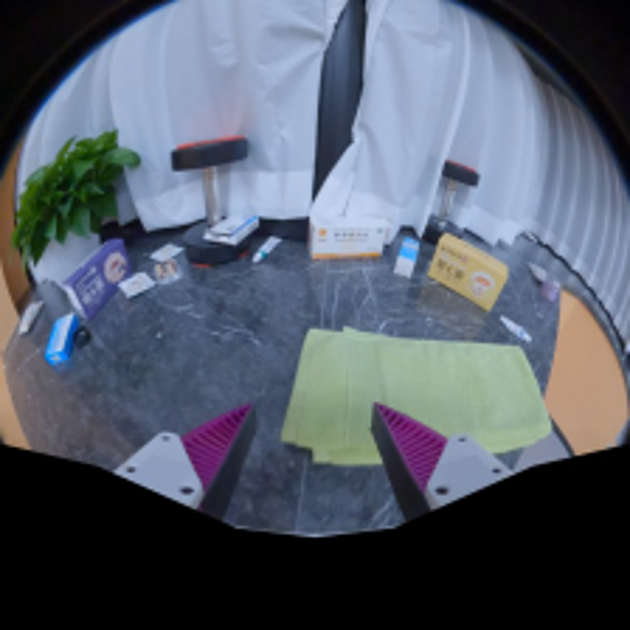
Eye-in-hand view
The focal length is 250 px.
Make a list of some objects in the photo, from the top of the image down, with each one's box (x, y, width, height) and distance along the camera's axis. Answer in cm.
- white and orange box: [309, 217, 79, 42]; 50.8 cm
- yellow box: [428, 233, 81, 79]; 43.9 cm
- white tube: [253, 236, 28, 26]; 56.0 cm
- white packet: [149, 245, 34, 17]; 52.8 cm
- white packet: [118, 273, 37, 25]; 42.2 cm
- white tube: [501, 315, 31, 28]; 40.9 cm
- green towel: [281, 329, 270, 135]; 27.2 cm

